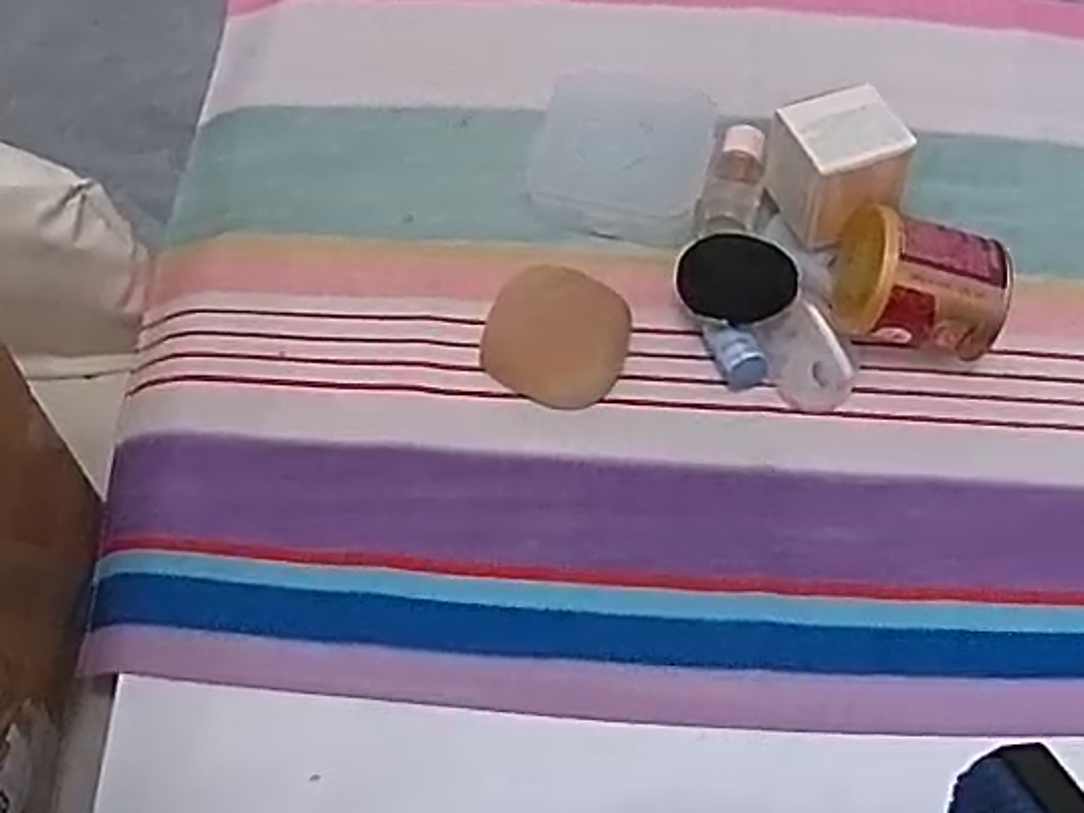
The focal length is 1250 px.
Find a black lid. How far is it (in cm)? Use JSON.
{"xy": [731, 275], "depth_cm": 53.2}
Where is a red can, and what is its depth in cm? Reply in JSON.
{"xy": [929, 285], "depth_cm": 48.1}
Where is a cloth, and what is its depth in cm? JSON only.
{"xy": [727, 533], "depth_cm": 50.1}
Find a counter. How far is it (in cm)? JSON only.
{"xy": [727, 795], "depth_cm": 44.9}
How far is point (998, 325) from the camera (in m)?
0.486
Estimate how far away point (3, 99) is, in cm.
132.4
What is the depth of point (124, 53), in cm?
133.1
